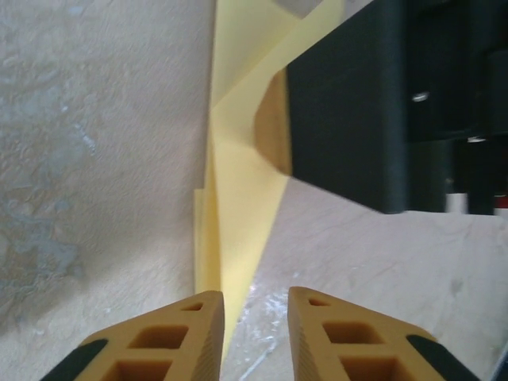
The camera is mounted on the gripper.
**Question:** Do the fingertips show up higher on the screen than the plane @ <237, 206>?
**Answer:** no

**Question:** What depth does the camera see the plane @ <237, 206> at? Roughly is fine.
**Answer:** roughly 15 cm

